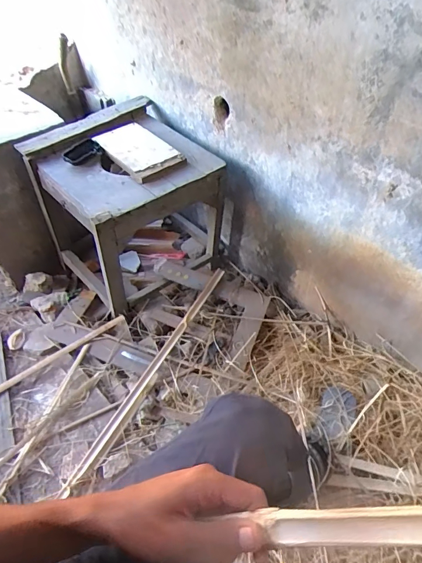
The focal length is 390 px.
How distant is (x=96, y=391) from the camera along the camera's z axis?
3.498 feet

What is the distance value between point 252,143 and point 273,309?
51.9 centimetres

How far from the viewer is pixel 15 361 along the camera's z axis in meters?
1.142

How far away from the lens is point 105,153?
1.117 m

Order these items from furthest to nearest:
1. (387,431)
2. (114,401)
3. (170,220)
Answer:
(170,220) → (114,401) → (387,431)

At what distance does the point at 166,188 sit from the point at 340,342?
0.686m

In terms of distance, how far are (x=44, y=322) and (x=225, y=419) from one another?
0.929 meters

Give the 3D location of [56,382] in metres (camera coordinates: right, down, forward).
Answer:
(-0.440, 0.288, 1.110)

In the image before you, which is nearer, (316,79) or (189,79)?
(316,79)

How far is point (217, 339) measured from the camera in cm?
118.5

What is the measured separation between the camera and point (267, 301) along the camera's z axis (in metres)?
1.264

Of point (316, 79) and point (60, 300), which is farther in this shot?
point (60, 300)

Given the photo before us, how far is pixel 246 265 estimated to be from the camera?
1395 millimetres

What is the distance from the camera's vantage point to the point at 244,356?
3.756ft

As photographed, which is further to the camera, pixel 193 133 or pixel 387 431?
pixel 193 133

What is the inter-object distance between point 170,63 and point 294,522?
46.35 inches

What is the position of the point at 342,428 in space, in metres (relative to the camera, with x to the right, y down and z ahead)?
(0.318, 0.355, 0.943)

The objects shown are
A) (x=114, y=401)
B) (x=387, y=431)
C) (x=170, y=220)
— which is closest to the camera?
(x=387, y=431)

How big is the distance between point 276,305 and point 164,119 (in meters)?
0.710

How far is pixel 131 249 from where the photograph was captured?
4.897ft

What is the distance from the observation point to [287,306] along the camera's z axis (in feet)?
4.218

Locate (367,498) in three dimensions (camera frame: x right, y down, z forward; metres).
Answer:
(0.350, 0.485, 0.871)

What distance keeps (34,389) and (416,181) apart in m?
1.088
